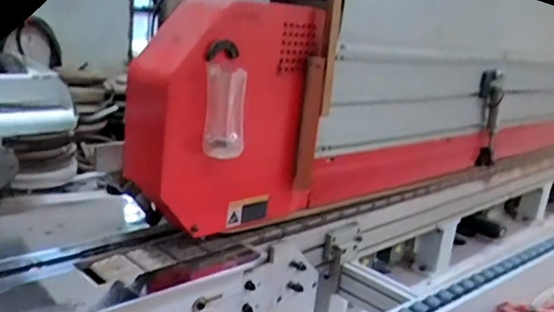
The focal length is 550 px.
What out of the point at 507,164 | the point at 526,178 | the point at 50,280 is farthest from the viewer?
the point at 526,178

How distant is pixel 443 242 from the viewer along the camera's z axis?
4.980 feet

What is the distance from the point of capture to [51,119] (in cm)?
92.9

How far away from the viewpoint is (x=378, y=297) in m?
1.13

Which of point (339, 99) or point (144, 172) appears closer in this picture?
point (144, 172)

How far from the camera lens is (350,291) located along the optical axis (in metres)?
1.17

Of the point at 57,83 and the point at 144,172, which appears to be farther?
the point at 57,83

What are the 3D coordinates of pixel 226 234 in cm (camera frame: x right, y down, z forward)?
(-8.8, 13.6, 95.7)

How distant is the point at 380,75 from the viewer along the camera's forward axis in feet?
4.16

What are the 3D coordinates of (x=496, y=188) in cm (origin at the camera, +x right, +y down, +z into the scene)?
(67.8, 10.0, 169.4)

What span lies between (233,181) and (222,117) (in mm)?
134

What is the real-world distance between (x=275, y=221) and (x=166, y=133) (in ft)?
0.99

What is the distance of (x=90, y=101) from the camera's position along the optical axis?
7.793 feet

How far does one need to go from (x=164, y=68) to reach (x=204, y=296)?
1.263 ft

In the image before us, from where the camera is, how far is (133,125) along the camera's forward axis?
86.6cm

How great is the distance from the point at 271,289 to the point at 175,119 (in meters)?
0.41

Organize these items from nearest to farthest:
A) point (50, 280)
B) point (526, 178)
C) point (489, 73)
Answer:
point (50, 280)
point (489, 73)
point (526, 178)

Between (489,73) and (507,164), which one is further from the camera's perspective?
(507,164)

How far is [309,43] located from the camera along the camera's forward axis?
0.94m

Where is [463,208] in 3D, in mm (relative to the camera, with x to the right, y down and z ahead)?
(547, 153, 1613)

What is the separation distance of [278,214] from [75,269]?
0.37m

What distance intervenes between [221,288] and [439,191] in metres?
0.76

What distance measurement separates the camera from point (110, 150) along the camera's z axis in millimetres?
884
